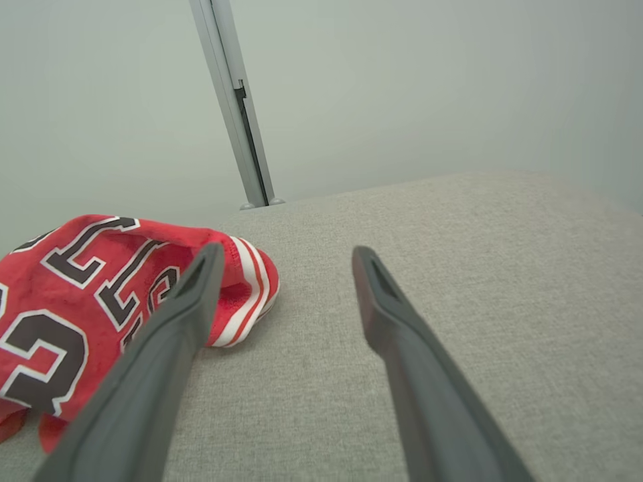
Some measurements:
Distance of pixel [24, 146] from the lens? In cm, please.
65.3
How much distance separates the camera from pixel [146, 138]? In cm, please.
66.2
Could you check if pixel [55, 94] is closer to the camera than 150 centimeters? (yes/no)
Yes
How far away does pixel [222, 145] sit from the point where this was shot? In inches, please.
26.8
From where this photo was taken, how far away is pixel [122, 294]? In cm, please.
18.6
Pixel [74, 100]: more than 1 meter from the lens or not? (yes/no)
No
